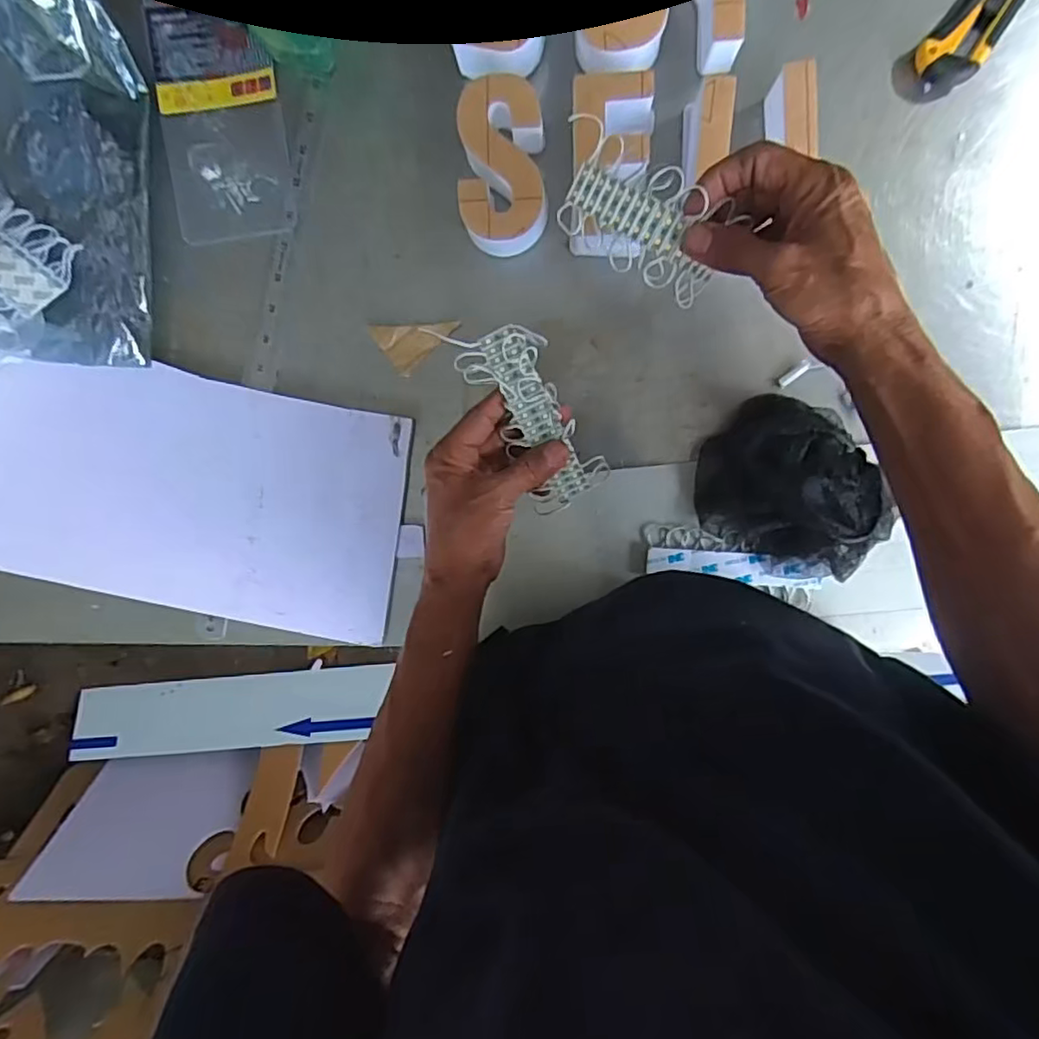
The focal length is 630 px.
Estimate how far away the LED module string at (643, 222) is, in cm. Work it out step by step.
Edge pixels: (571, 116), (688, 308)
Real size ≈ 13.9 cm
Size in pixels = √((688 - 571)² + (308 - 116)²) = 225 px
Distance from the camera = focal length · real size / size in pixels = 630 · 13.9 / 225 = 38.9 cm
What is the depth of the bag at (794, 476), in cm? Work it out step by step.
Edge pixels: (697, 450), (896, 516)
Real size ≈ 16.0 cm
Size in pixels = √((896 - 697)² + (516 - 450)²) = 210 px
Distance from the camera = focal length · real size / size in pixels = 630 · 16.0 / 210 = 48.0 cm
